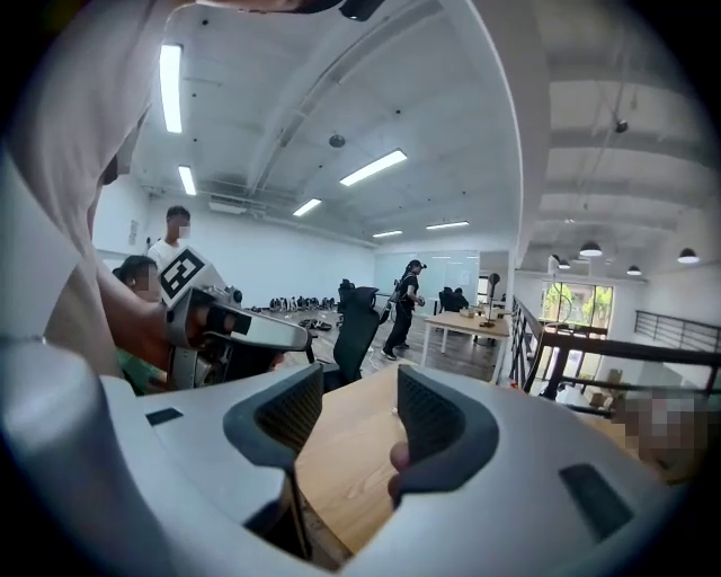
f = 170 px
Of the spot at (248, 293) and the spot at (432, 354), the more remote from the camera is the spot at (248, 293).
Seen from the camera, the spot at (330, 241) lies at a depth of 606 cm.
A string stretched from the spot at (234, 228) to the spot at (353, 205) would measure 370 cm.
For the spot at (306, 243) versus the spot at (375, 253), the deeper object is the spot at (375, 253).
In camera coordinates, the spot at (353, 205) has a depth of 527 cm.
